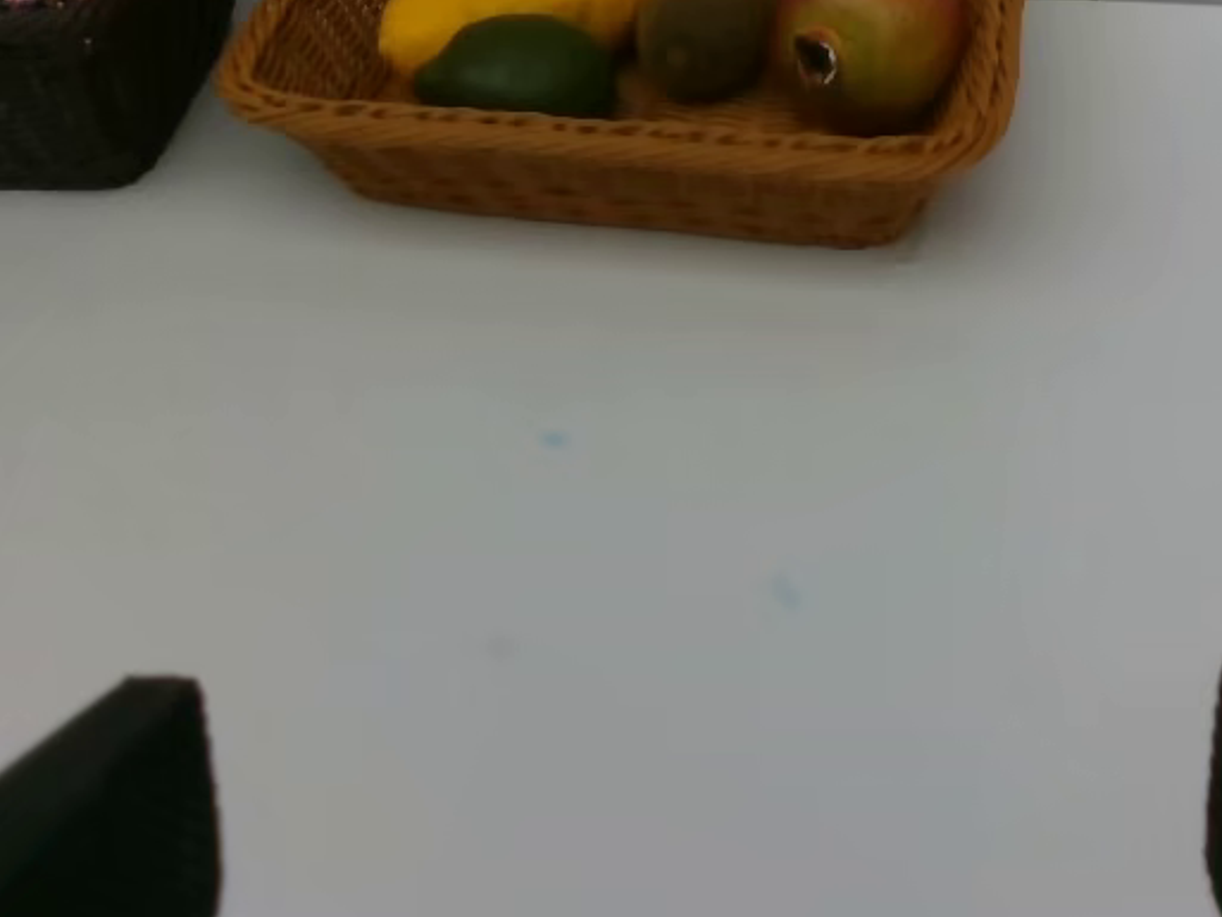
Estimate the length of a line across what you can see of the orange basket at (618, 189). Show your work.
Physical size ≈ 29.8 cm
Edges: (237, 29), (1017, 68)
Size in the image = √((1017 - 237)² + (68 - 29)²) = 781 px
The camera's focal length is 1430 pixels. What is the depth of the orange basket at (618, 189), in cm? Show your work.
Distance = focal length × physical size / size in the image = 1430 × 29.8 / 781 = 54.6 cm
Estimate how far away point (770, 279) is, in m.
0.549
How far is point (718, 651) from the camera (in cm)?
43.7
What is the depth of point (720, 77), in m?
0.610
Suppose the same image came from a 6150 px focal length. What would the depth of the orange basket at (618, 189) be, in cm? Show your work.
Distance = focal length × physical size / size in the image = 6150 × 29.8 / 781 = 234.7 cm
